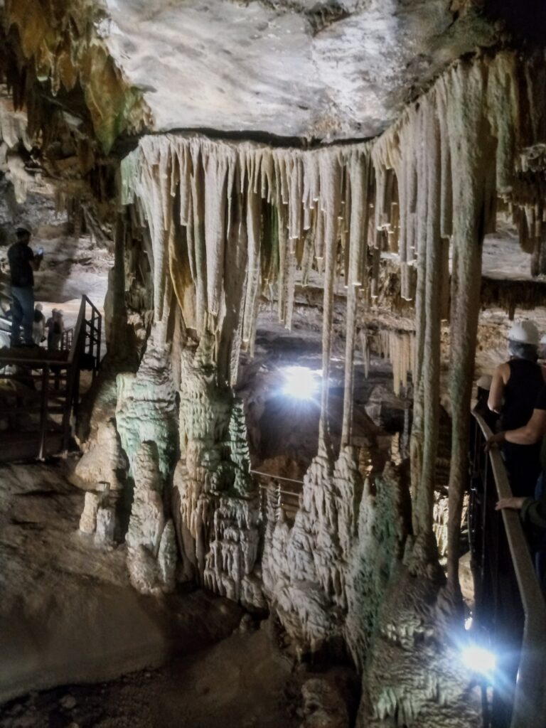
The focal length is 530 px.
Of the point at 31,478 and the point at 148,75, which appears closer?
the point at 148,75

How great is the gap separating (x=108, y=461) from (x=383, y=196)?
4292mm

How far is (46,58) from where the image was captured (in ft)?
14.5

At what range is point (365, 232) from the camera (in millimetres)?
4738

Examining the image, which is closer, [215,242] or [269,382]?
[215,242]

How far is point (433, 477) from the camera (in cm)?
358

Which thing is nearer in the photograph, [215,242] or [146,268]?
[215,242]

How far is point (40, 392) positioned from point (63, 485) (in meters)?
1.27

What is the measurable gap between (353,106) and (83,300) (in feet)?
14.9

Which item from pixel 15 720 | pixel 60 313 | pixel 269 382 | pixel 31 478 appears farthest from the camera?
pixel 269 382

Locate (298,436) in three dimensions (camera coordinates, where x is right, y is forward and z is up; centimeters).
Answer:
(66, 1384, -188)

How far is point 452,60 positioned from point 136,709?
17.9 feet

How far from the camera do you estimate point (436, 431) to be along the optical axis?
11.8 ft

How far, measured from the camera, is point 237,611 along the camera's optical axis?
5.58 meters

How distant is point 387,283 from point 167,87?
497cm

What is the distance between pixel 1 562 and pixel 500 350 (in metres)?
9.37

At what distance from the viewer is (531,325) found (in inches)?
136

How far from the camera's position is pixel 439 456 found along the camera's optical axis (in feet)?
40.4

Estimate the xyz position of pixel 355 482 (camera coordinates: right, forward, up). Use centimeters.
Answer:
(72, 470, -104)

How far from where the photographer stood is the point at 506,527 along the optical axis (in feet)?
5.85

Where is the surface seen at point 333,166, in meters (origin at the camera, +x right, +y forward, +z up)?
(0.55, 4.84, 1.79)

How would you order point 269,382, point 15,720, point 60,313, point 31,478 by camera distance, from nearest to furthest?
point 15,720
point 31,478
point 60,313
point 269,382

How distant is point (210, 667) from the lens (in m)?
4.97
